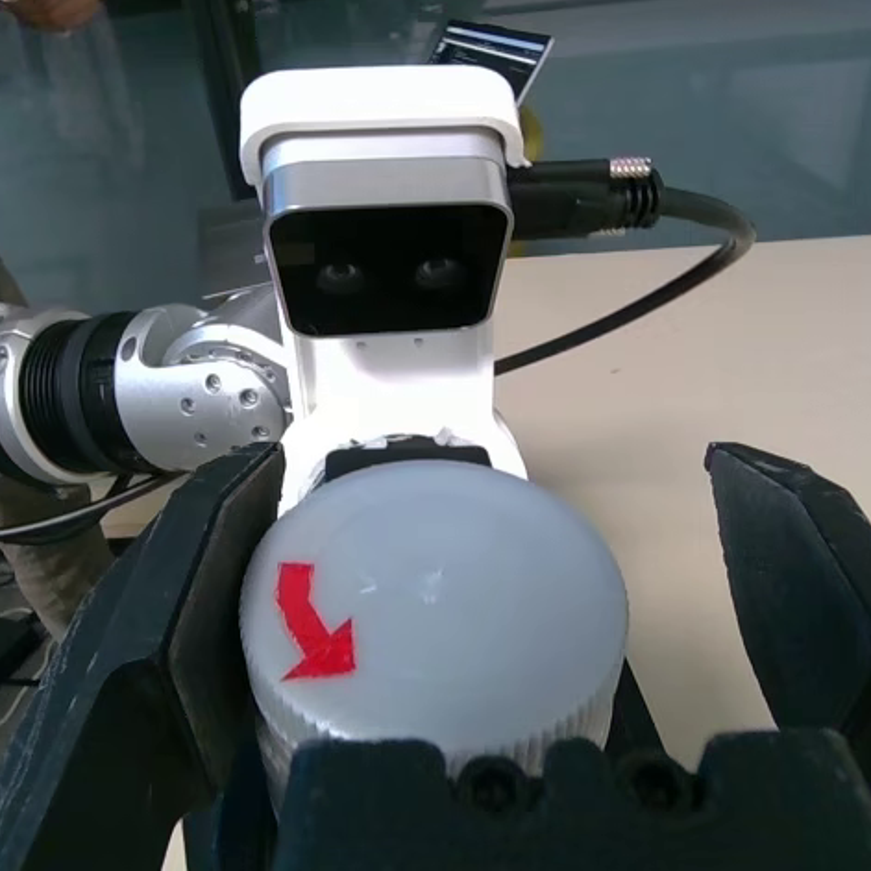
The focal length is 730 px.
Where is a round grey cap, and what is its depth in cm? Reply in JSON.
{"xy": [433, 601], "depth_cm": 9.8}
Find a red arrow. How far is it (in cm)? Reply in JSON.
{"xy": [326, 650], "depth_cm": 9.3}
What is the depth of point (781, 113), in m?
1.012
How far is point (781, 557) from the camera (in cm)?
10.0
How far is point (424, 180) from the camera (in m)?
0.143
